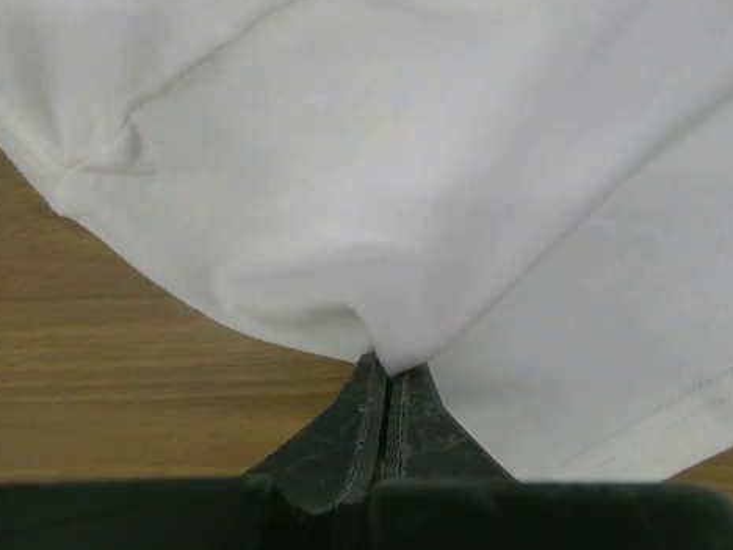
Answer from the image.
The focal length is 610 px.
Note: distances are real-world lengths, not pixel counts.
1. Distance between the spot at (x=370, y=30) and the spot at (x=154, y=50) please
around 0.048 m
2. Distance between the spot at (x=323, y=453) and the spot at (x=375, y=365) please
around 0.048 m
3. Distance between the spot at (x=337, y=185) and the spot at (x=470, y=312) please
around 0.044 m
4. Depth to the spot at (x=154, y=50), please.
around 0.142 m
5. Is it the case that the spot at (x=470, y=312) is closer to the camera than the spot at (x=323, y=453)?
no
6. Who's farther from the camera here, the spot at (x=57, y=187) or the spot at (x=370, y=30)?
the spot at (x=57, y=187)
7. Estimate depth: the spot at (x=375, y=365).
around 0.133 m
